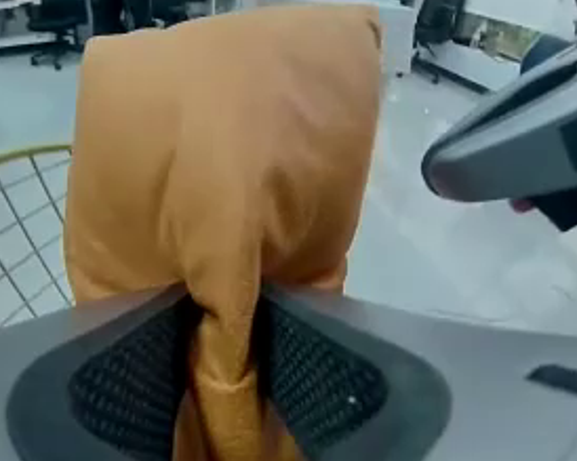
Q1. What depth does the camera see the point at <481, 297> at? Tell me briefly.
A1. About 1.17 meters.

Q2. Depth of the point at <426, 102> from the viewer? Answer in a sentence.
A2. I'd say 2.48 meters.

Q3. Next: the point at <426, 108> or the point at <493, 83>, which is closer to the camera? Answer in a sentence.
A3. The point at <426, 108> is closer.

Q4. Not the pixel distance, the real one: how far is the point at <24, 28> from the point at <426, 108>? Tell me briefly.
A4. Looks like 4.36 meters.

